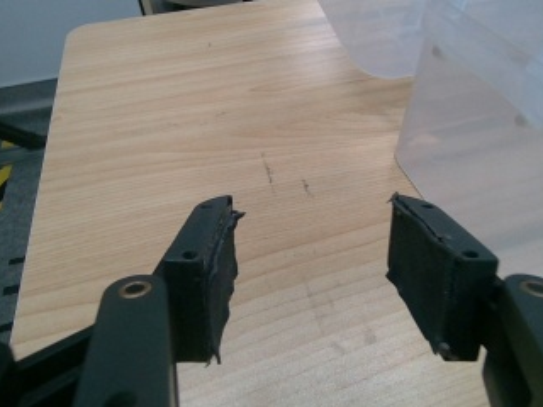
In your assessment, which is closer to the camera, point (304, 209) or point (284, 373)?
point (284, 373)

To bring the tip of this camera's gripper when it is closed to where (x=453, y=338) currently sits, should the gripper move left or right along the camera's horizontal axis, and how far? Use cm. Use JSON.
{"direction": "right", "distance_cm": 2.7}

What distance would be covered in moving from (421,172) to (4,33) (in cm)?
145.3

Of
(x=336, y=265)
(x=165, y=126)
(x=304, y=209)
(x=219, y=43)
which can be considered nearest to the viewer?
(x=336, y=265)

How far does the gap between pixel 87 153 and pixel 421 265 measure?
252 mm

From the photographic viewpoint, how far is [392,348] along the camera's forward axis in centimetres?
17.1

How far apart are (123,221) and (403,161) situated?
183 mm

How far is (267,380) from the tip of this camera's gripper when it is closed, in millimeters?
94

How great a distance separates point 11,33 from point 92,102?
3.998ft

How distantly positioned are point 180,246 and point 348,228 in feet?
0.50

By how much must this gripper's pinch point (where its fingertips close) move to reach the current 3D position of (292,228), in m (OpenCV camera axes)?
(0.001, 0.013, 0.106)

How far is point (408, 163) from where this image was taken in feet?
0.78

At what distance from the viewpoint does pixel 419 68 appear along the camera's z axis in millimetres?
205

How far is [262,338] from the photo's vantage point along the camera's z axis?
0.577 ft

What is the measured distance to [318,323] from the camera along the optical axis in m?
0.18

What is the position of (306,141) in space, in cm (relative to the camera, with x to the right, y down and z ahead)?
(2.5, -4.5, 26.7)

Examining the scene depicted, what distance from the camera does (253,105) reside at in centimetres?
29.6

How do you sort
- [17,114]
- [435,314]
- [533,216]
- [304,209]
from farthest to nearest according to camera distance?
[17,114] → [304,209] → [533,216] → [435,314]

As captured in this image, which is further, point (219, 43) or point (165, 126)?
point (219, 43)

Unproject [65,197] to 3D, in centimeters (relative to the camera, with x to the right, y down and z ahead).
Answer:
(-13.3, -0.4, 23.8)

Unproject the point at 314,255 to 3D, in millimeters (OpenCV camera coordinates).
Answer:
(24, 29, 205)

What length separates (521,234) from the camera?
6.63 inches

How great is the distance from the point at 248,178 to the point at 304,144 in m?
0.05

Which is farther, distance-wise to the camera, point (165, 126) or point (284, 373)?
point (165, 126)

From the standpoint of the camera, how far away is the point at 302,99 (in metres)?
0.30

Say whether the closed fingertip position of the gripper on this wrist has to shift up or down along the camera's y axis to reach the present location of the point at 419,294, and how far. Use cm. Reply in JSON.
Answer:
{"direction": "down", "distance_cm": 2.0}

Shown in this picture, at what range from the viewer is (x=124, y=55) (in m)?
0.36
